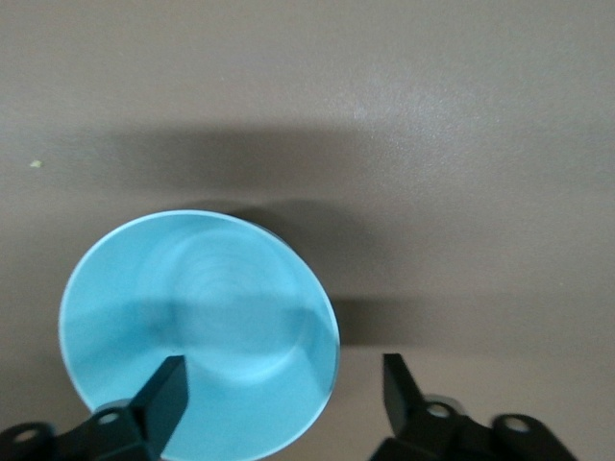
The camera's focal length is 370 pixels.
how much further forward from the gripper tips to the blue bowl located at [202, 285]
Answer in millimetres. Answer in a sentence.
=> The fingertips would draw level with the blue bowl located at [202, 285] after a forward move of 42 mm.
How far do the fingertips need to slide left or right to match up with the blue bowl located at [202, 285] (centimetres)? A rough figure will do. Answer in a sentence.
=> Relative to the jaws, the side-to-side position of the blue bowl located at [202, 285] is 5 cm to the left.
